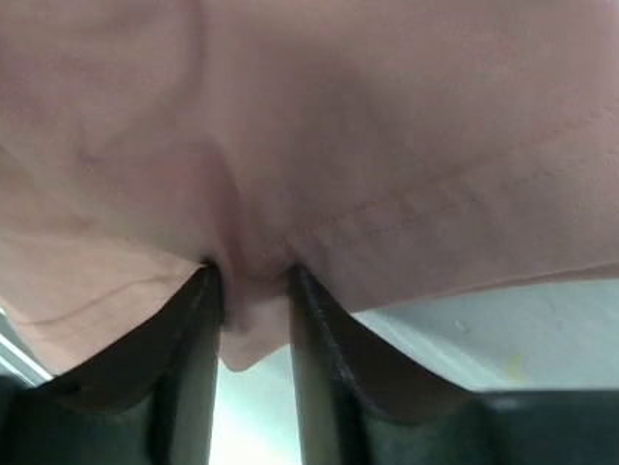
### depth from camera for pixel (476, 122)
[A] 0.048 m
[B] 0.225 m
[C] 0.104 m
C

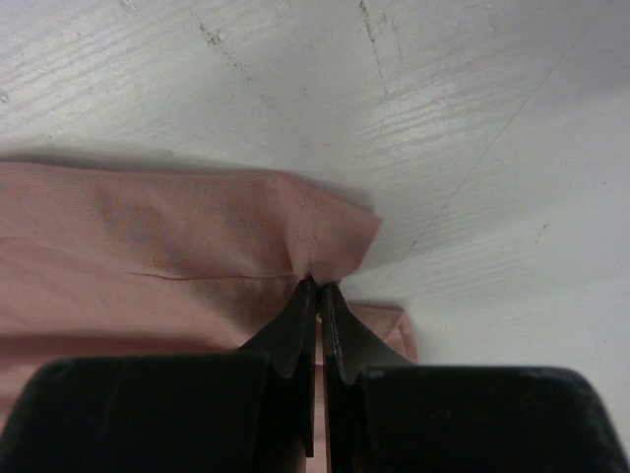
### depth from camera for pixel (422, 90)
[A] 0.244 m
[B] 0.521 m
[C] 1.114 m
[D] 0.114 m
D

